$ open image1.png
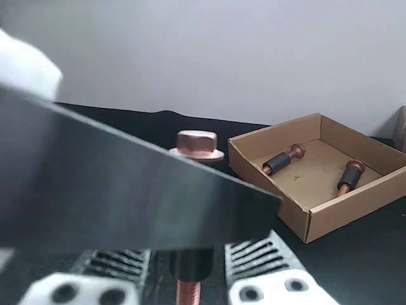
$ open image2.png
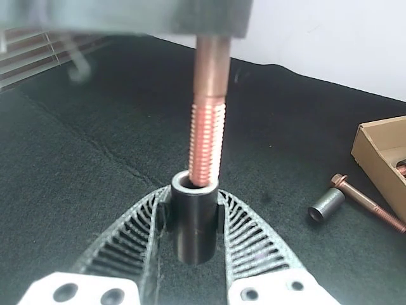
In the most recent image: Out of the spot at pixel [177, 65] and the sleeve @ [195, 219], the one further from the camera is the spot at pixel [177, 65].
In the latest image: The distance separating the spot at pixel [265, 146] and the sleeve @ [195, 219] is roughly 10 inches.
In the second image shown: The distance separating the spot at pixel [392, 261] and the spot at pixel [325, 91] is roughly 10 inches.
